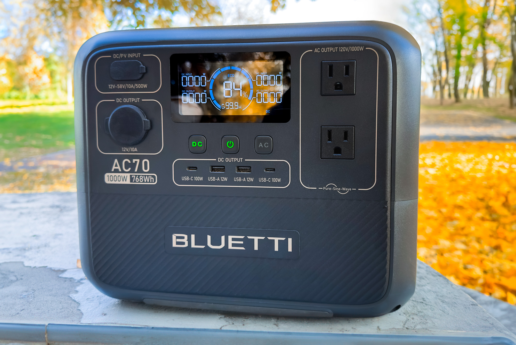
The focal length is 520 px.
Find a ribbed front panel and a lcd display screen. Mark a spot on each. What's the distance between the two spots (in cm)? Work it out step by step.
Ribbed front panel: at (303, 279), depth ≈ 48.4 cm
Lcd display screen: at (231, 87), depth ≈ 48.6 cm
Offset in the image plane ≈ 19.1 cm
Depth offset = 48.6 - 48.4 = 0.2 cm
Total distance = √(offset in the image plane² + depth offset²) = √(19.1² + 0.2²) = 19.1 cm
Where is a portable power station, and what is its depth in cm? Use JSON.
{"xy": [249, 166], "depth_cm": 48.5}
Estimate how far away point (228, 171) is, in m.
0.487
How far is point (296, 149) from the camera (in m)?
0.480
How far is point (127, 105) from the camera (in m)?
0.499
